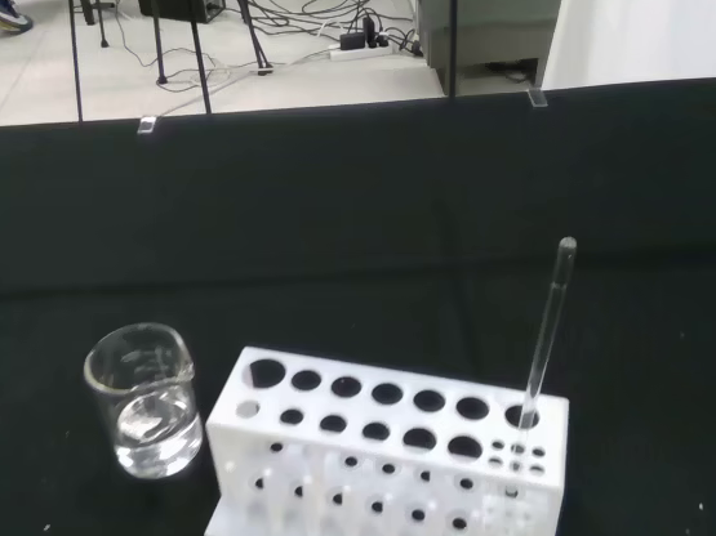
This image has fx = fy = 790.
What's the camera depth reading for the surface at x=261, y=281? [centimetres] Digits only.
75.7

Find the distance between the surface at x=653, y=183 and the camera. [centimetres] Digits only.
85.7

which of the rod at x=548, y=329 and the surface at x=196, y=9 does the camera see from farther away
surface at x=196, y=9

is the white test tube rack at x=386, y=464 further away than 100 centimetres from cam
Answer yes or no.
No

If you measured from the camera, would the surface at x=247, y=263 or the surface at x=243, y=8 be closer?
surface at x=247, y=263

Compare the surface at x=43, y=105 with the surface at x=686, y=120: which one is closer to the camera?
surface at x=686, y=120

